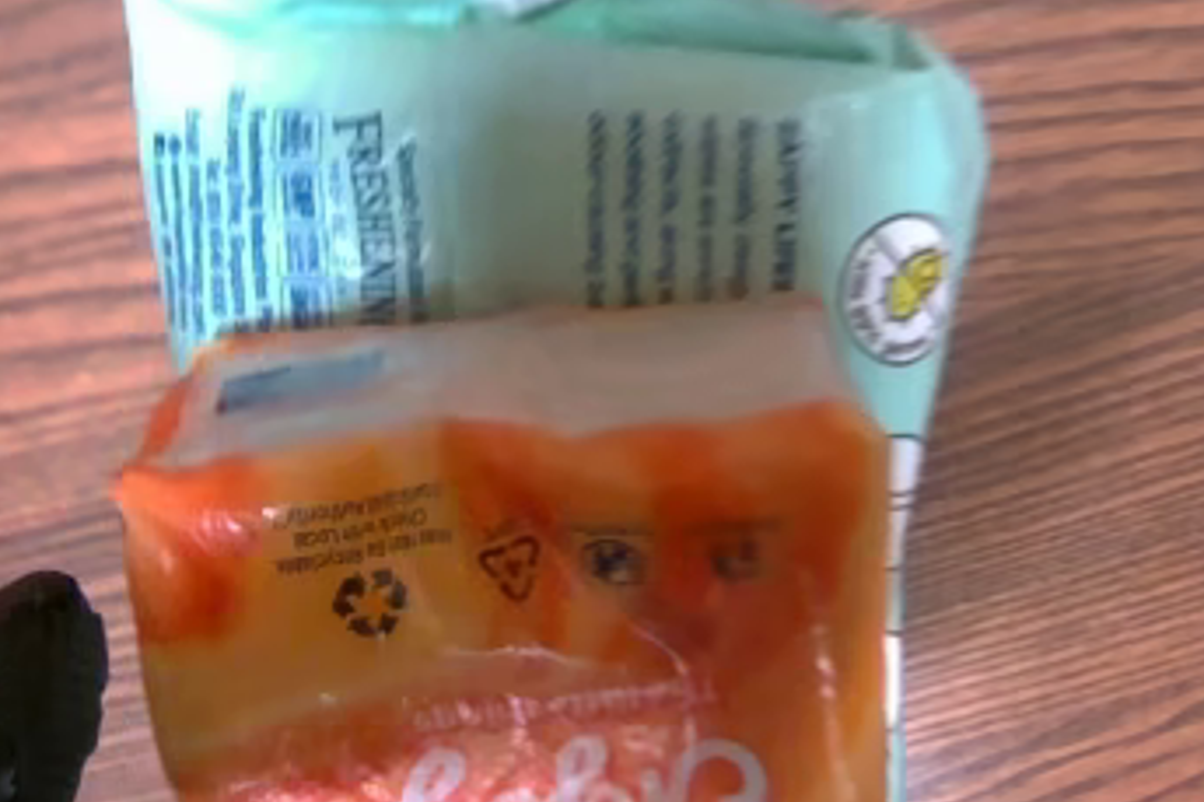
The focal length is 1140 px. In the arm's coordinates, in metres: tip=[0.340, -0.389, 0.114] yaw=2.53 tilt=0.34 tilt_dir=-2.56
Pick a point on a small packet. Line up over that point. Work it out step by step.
Small packet: pixel (509, 530)
Going straight down, the gripper lands at: (675, 640)
Gap right in the image ≈ -0.013 m
Gap up in the image ≈ 0.017 m
Image right, in the arm's axes = (cos(yaw), sin(yaw)) = (cos(2.53), sin(2.53)) = (-0.819, 0.574)
Image up, in the arm's axes = (-sin(yaw), cos(yaw)) = (-0.574, -0.819)
Move = gap right × image right + gap up × image up = -0.013 × (-0.819, 0.574) + 0.017 × (-0.574, -0.819) = (0.001, -0.021) m
Goal = tip + move = (0.340, -0.389) + (0.001, -0.021) = (0.341, -0.410) m
Distance to move = √(0.001² + (-0.021)²) = 0.021 m
Already lined up (within 0.02 m)? 0.021 ≥ 0.02, so no
